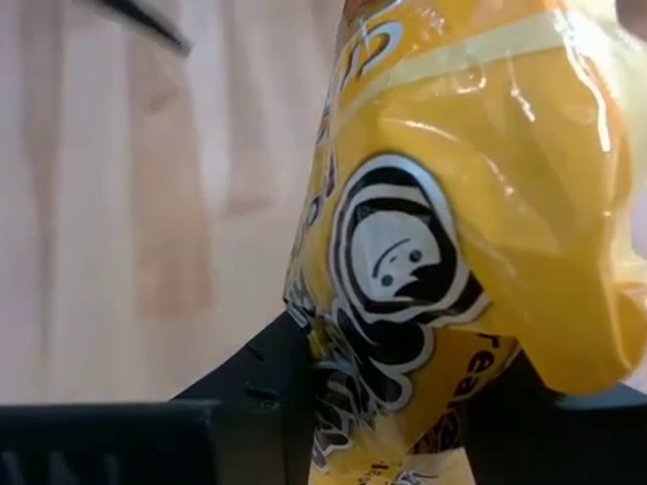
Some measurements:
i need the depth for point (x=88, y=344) 8.9 inches
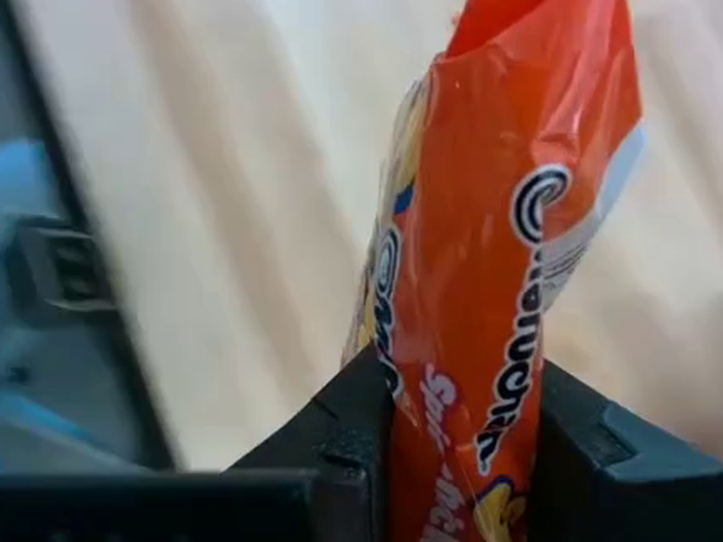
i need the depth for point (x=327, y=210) 12.0 inches
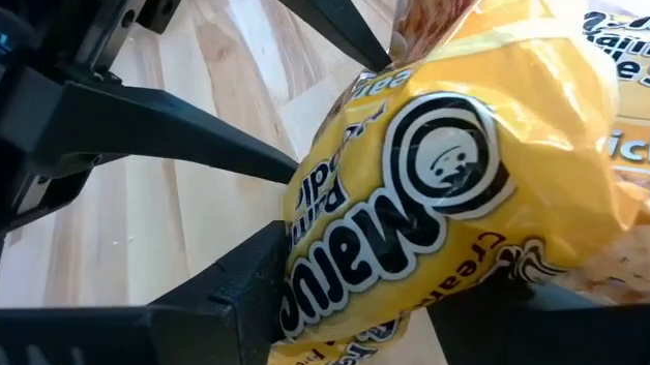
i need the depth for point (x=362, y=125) 2.9 inches
